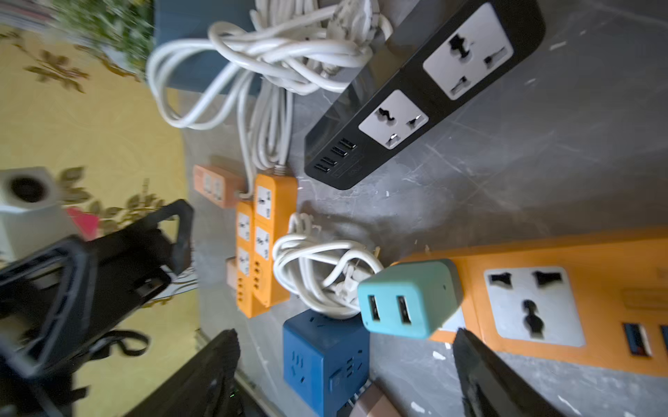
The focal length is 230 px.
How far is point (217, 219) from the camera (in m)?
0.509
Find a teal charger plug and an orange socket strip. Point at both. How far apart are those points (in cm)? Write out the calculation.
Teal charger plug: at (409, 297), depth ~ 11.0 cm
Orange socket strip: at (275, 188), depth ~ 27.4 cm
Gap in the image plane ~ 12.4 cm
Depth gap = 27.4 - 11.0 = 16.4 cm
Distance = sqrt(gap in the image plane**2 + depth gap**2) = sqrt(12.4**2 + 16.4**2) = 20.6 cm
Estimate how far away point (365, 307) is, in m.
0.129
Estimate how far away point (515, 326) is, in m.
0.119
